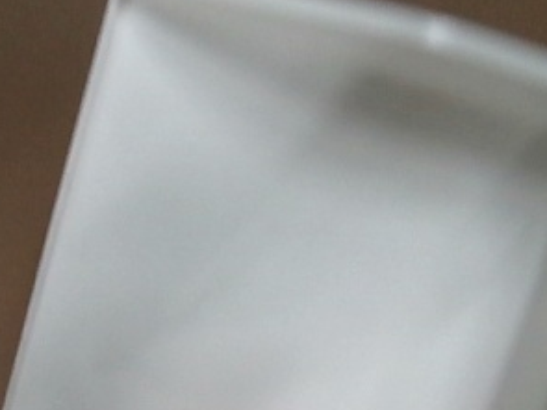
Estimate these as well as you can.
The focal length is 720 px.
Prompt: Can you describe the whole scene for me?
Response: A smooth, pale grey-white surface fills most of the view, with a lighter rim along its top and left side. A soft dark patch, perhaps a shadow, sits toward the upper right. Plain brown shows at the left and along the top.

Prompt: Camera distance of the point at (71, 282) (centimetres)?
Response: 21 cm.

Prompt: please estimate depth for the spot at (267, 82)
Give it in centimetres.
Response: 21 cm.

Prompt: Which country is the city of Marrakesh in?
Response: Marrakesh is in Morocco.

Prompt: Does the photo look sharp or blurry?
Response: Quite blurry

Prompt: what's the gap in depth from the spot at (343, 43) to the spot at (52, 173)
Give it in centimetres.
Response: 14 cm.

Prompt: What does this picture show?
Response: It shows a blurry close-up of a pale, whitish-grey object with straight edges against a brown background.

